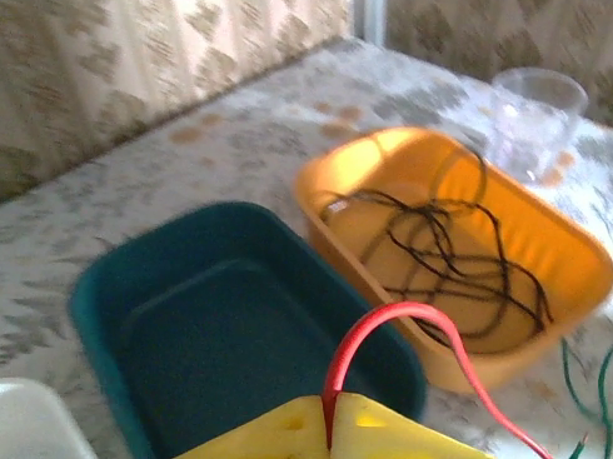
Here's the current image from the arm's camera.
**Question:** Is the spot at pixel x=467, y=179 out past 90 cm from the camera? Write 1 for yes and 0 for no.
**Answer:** 0

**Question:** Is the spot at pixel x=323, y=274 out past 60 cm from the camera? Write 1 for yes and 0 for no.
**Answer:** 0

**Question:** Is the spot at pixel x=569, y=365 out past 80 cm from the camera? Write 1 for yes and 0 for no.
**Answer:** 0

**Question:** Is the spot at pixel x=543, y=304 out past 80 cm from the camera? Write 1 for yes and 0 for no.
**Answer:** 0

